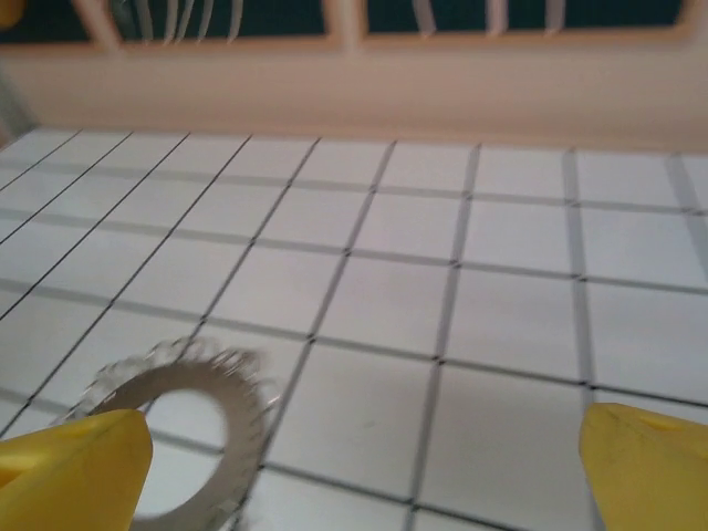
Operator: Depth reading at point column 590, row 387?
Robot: 28.9 centimeters.
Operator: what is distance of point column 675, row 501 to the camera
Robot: 6.7 centimeters.
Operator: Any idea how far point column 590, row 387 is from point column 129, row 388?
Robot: 33.2 centimeters.
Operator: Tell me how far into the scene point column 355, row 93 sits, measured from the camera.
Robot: 54.3 centimeters.
